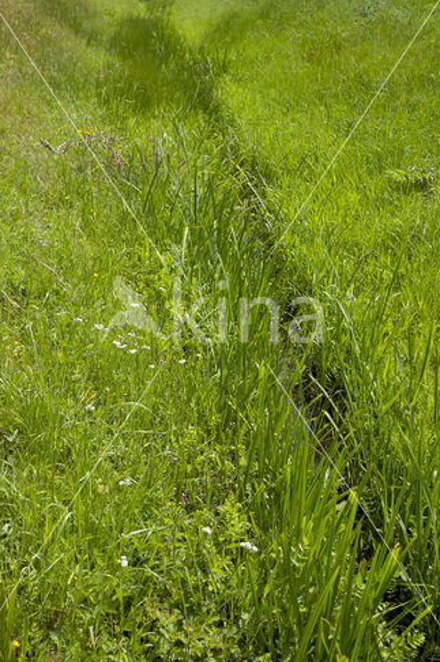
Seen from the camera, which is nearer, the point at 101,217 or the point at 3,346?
the point at 3,346

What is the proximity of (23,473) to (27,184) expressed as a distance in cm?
272

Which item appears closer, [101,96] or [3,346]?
[3,346]

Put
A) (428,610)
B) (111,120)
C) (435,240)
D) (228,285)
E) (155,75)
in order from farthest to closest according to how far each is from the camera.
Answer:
1. (155,75)
2. (111,120)
3. (435,240)
4. (228,285)
5. (428,610)

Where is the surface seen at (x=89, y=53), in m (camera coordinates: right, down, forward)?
(-2.06, -4.37, 8.47)

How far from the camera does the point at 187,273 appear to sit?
306 cm

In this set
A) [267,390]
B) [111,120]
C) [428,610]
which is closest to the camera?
[428,610]

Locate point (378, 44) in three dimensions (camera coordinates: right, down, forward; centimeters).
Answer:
(192, -348, 655)

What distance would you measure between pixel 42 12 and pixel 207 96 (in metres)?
6.20

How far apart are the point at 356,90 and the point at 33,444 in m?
5.19

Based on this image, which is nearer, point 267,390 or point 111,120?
point 267,390

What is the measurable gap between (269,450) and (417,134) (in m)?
3.64

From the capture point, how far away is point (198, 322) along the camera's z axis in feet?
8.80

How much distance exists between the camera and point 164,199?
3568 millimetres

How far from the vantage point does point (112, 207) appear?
3.71 metres

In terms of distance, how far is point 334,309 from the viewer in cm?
267

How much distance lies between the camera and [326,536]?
1.58 meters

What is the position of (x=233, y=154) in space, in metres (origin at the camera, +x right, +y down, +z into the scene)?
(0.12, -1.56, 4.79)

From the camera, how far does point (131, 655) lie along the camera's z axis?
136 centimetres

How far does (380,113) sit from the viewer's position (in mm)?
5031

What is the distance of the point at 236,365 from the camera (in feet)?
7.61

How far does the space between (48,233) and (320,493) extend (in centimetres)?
236

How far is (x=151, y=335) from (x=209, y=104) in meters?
4.49
